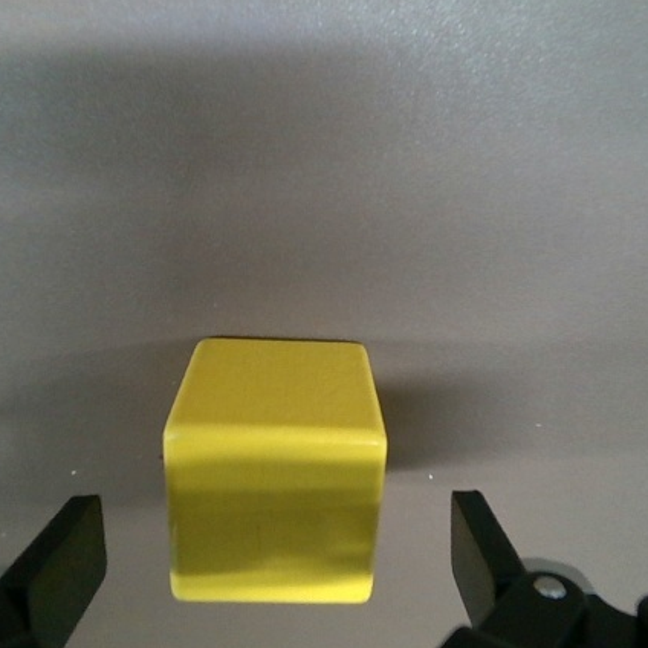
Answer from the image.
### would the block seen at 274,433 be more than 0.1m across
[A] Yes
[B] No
[B]

